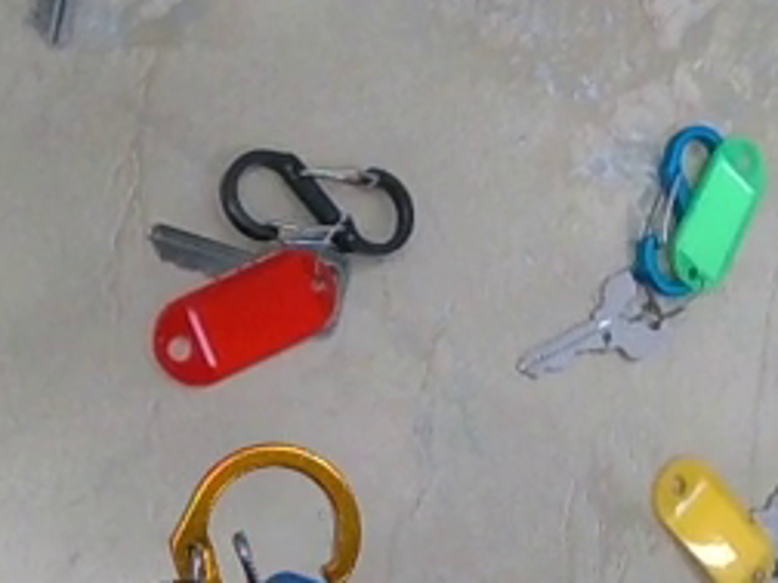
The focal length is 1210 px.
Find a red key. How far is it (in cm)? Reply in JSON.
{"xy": [276, 303], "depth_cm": 29.2}
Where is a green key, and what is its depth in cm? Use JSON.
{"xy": [723, 205], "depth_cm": 34.7}
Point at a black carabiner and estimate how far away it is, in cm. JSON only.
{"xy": [304, 180], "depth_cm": 29.3}
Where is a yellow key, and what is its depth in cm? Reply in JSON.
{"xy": [702, 513], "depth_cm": 35.5}
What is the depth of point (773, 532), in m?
0.371
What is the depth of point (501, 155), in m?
0.324
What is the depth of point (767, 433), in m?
0.370
